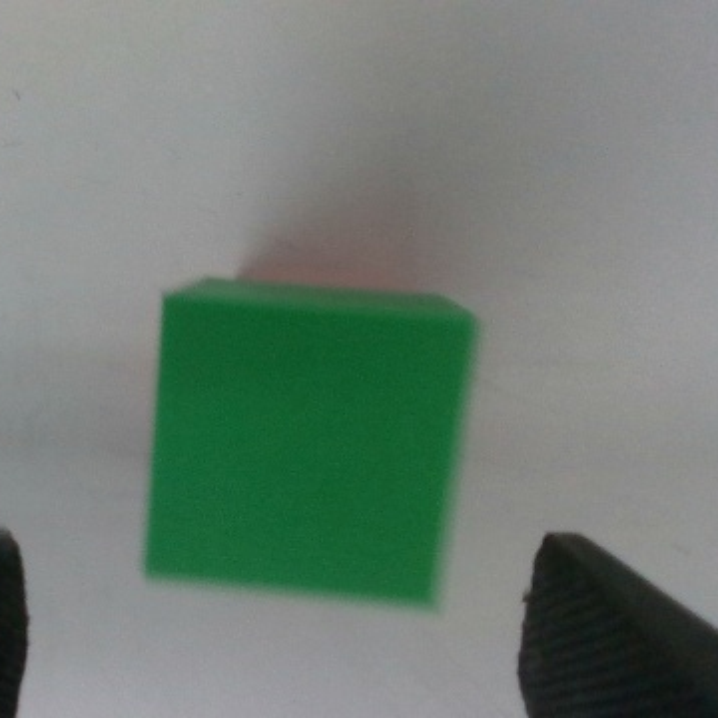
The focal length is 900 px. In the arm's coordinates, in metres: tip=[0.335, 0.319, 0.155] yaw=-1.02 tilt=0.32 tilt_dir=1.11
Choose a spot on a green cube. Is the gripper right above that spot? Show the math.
Green cube: pixel (308, 439)
Where the gripper would land: (302, 525)
Offset right in the picture ~ 0.001 m
Offset up in the picture ~ 0.015 m
Picture right, in the arm's axes = (cos(yaw), sin(yaw)) = (cos(-1.02), sin(-1.02)) = (0.523, -0.852)
Picture up, in the arm's axes = (-sin(yaw), cos(yaw)) = (0.852, 0.523)
Move = offset right * picture right + offset up * picture up = 0.001 * (0.523, -0.852) + 0.015 * (0.852, 0.523) = (0.013, 0.007) m
Target = tip + move = (0.335, 0.319) + (0.013, 0.007) = (0.348, 0.326) m
Distance to move = sqrt(0.013**2 + 0.007**2) = 0.015 m
Lined up (within 0.02 m)? 0.015 < 0.02, so yes
